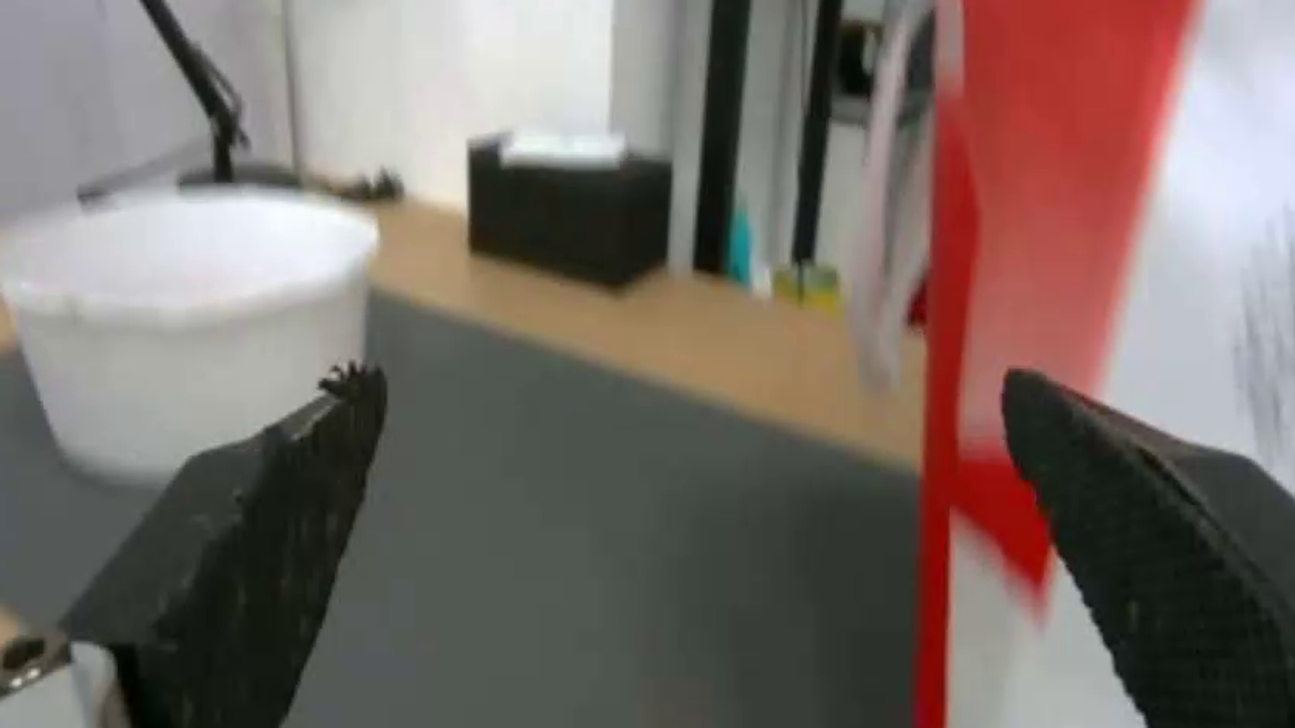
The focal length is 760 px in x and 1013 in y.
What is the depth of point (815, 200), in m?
1.551
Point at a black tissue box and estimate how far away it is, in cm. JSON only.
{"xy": [589, 225], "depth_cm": 80.3}
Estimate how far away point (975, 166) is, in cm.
24.5
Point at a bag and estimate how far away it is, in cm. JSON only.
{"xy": [1157, 166], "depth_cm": 19.7}
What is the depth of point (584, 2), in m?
0.884
